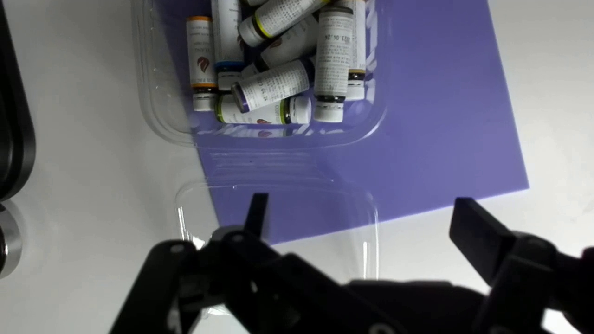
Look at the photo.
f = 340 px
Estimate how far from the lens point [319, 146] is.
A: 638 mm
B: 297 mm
B: 297 mm
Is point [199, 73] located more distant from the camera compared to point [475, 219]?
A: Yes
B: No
A: Yes
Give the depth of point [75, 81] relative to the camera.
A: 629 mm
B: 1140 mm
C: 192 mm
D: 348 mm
D: 348 mm
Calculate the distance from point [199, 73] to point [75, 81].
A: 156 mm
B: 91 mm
A: 156 mm
